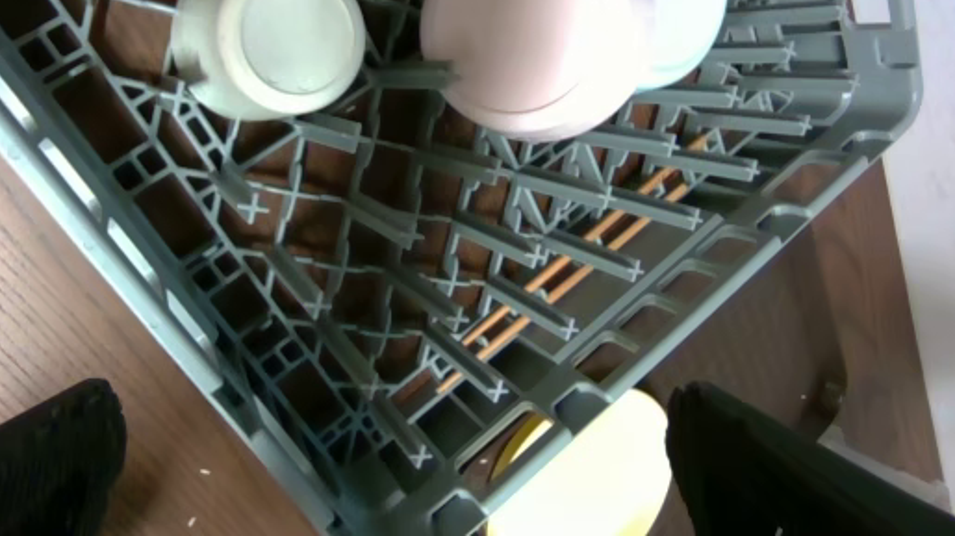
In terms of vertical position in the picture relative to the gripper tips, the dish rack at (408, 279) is further up.
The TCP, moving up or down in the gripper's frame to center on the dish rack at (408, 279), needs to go 12.9 cm down.
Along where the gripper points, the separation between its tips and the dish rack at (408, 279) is 23.7 cm.
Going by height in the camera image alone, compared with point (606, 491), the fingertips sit higher.
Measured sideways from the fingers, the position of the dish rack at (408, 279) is 1.2 cm to the right.
